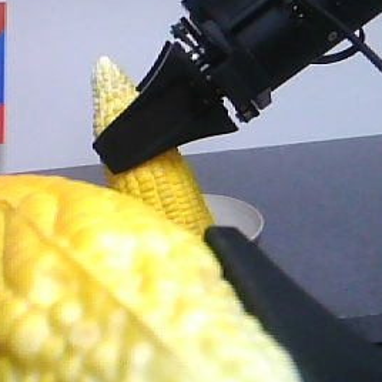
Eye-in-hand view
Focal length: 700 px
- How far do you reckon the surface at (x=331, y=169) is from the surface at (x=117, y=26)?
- 0.5 m.
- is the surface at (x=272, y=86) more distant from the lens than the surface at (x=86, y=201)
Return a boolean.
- True
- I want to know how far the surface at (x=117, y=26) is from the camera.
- 1.2 m.
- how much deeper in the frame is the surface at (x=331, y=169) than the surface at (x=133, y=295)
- 1.3 m.
